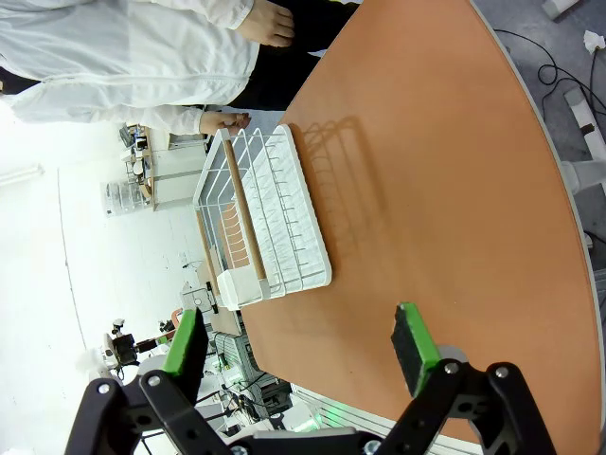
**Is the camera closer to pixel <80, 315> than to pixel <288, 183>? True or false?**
false

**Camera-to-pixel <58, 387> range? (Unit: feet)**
11.1

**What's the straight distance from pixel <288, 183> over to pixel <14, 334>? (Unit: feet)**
15.8

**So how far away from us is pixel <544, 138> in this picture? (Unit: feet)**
0.8

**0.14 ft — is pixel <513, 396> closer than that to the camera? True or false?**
false

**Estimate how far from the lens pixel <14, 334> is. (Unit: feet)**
10.7

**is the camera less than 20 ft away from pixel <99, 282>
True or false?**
true

